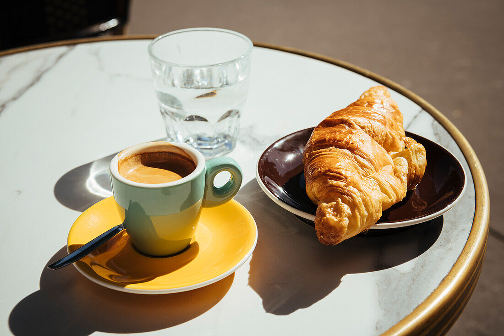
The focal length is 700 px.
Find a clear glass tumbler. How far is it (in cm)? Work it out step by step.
Position in the image: (201, 85)
Opposite edges: (196, 28), (208, 156)
Size in the image = √((208 − 196)² + (156 − 28)²) = 129 px
Actual size ≈ 10.7 cm
Depth = focal length × actual size ÷ size in the image = 700 × 10.7 ÷ 129 = 58.1 cm
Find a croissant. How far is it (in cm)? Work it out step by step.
Position in the image: (360, 165)
Opposite edges: (325, 244), (389, 94)
Size in the image = √((389 − 325)² + (244 − 94)²) = 163 px
Actual size ≈ 11.2 cm
Depth = focal length × actual size ÷ size in the image = 700 × 11.2 ÷ 163 = 48.1 cm
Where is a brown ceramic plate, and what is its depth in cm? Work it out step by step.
Position in the image: (401, 215)
Opposite edges: (255, 172), (462, 192)
Size in the image = √((462 − 255)² + (192 − 172)²) = 208 px
Actual size ≈ 14.9 cm
Depth = focal length × actual size ÷ size in the image = 700 × 14.9 ÷ 208 = 50.1 cm
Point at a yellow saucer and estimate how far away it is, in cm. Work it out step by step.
Position in the image: (165, 272)
Opposite edges: (68, 251), (254, 245)
Size in the image = √((254 − 68)² + (251 − 245)²) = 186 px
Actual size ≈ 11.8 cm
Depth = focal length × actual size ÷ size in the image = 700 × 11.8 ÷ 186 = 44.4 cm
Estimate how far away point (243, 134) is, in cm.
61.9
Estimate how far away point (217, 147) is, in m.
0.589
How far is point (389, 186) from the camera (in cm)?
46.7
